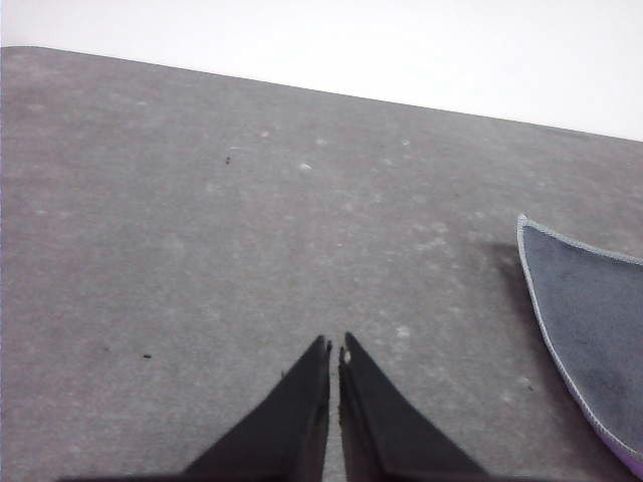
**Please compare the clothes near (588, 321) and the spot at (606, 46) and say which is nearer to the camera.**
The clothes near (588, 321) is the nearer one.

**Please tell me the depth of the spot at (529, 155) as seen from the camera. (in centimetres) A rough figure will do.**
The camera is 62 centimetres from the spot at (529, 155).

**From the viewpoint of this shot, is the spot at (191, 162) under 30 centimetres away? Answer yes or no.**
no

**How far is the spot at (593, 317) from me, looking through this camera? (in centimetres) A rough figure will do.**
The depth is 34 centimetres.

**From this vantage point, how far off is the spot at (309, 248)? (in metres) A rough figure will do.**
Depth: 0.36 metres.

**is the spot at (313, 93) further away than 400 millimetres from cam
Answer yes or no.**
yes

